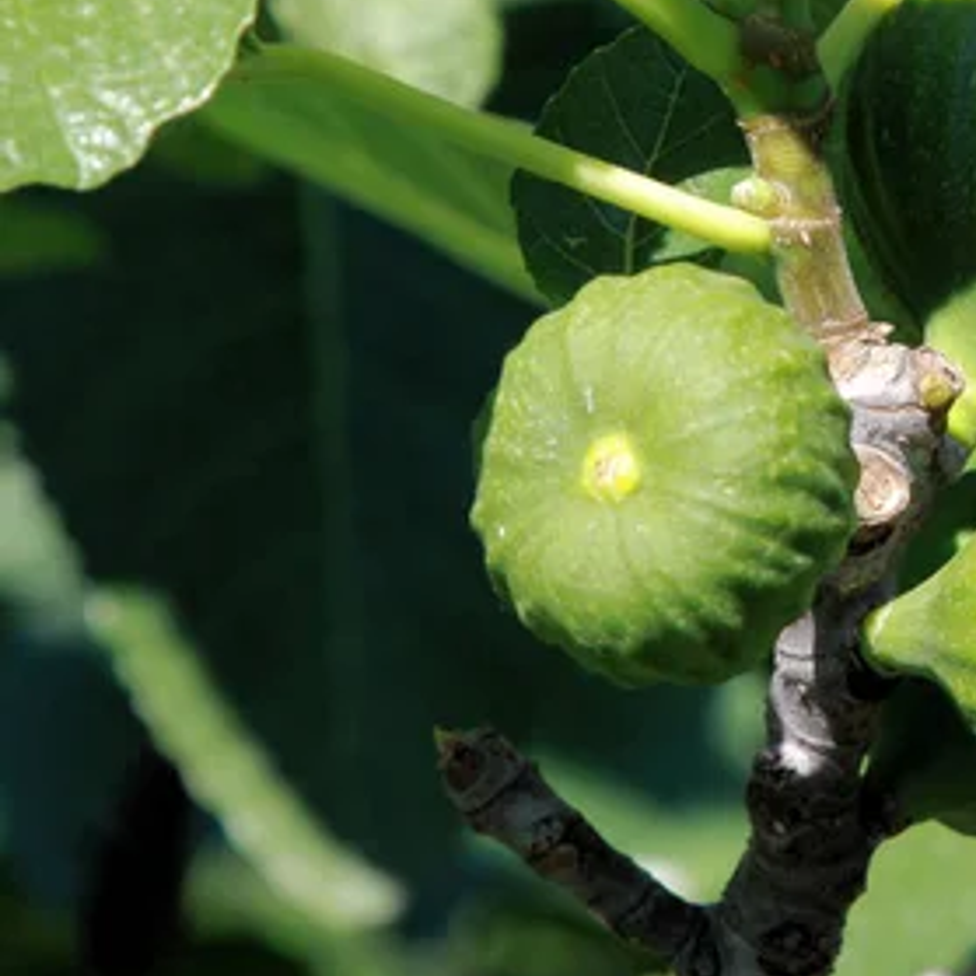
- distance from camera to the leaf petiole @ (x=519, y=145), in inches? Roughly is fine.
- 16 inches.
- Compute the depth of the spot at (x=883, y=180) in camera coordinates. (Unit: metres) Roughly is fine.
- 0.43 metres.
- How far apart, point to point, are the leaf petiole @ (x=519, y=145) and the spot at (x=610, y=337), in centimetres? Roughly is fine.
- 3 centimetres.
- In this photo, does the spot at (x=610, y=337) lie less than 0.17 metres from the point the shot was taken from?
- No.
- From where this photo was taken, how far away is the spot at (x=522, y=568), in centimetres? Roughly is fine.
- 39 centimetres.
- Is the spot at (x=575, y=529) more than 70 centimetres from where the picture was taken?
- No.
